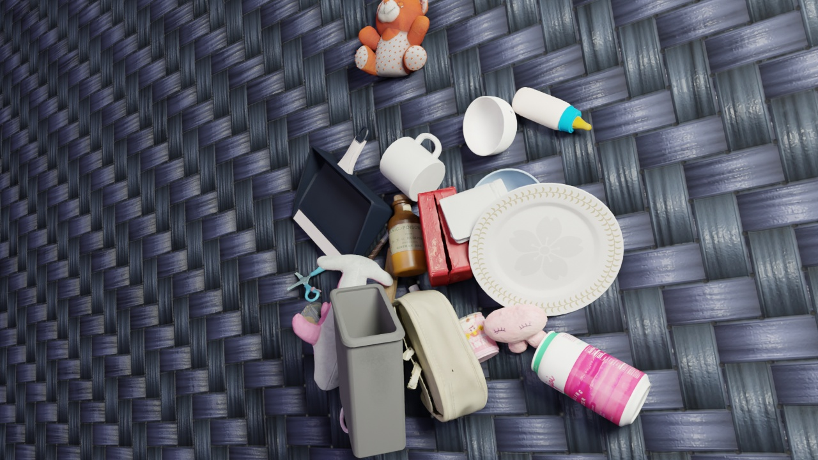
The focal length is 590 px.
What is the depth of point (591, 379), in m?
0.876
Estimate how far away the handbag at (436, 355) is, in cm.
102.9
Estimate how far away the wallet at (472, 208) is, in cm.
98.1
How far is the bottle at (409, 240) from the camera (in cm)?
113.0
